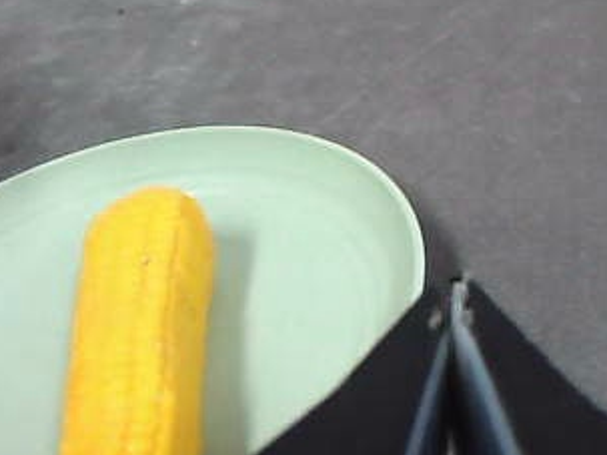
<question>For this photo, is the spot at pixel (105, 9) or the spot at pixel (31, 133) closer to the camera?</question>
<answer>The spot at pixel (31, 133)</answer>
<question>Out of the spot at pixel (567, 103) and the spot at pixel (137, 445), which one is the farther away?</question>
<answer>The spot at pixel (567, 103)</answer>
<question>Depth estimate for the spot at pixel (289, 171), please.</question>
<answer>36.0 centimeters</answer>
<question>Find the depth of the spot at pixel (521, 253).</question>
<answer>31.8 centimeters</answer>
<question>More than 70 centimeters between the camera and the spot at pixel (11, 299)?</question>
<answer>No</answer>
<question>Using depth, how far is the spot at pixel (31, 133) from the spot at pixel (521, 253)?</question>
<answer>26.0 centimeters</answer>
